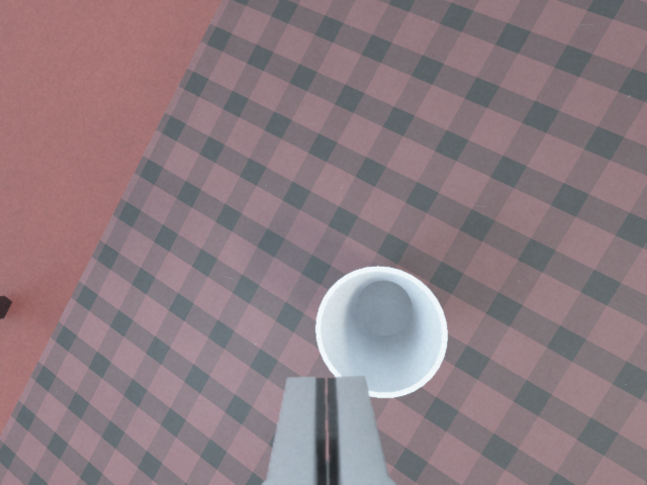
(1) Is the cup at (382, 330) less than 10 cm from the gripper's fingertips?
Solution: No.
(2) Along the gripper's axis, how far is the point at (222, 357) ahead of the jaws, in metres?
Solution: 0.188 m.
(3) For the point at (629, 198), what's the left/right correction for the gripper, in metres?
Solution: 0.249 m right.
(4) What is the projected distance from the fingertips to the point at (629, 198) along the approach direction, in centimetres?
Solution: 18.7 cm.
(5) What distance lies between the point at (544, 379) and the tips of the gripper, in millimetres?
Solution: 261 mm.
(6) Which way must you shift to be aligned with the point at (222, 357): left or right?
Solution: Left.
